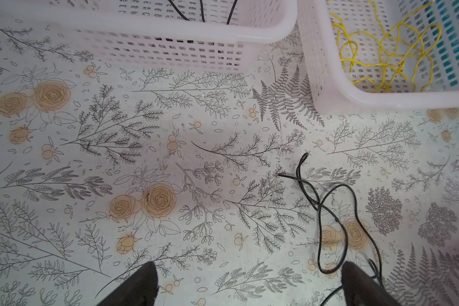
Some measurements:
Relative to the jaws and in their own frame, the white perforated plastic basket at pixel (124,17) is 10 cm to the left, 12 cm up and 13 cm forward.
